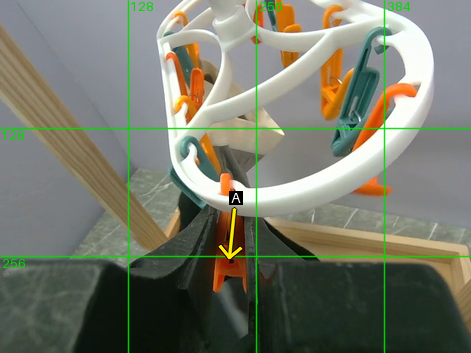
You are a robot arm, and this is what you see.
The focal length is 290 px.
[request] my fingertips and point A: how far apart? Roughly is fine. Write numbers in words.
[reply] two centimetres
